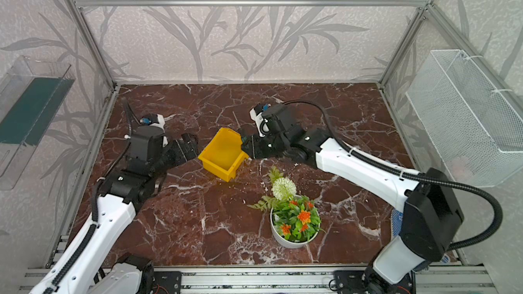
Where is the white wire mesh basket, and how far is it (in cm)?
(480, 137), 64.5 cm
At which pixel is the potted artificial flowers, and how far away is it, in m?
(296, 218), 0.685 m
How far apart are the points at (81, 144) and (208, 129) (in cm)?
46.9
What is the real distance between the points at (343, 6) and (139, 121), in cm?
80.0
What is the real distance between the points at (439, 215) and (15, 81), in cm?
97.5
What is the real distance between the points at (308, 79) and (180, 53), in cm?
57.2
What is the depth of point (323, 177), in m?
0.959
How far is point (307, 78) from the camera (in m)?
1.276
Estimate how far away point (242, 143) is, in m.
0.837
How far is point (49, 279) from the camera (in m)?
0.415
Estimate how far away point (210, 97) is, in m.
1.192
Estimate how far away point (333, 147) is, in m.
0.573
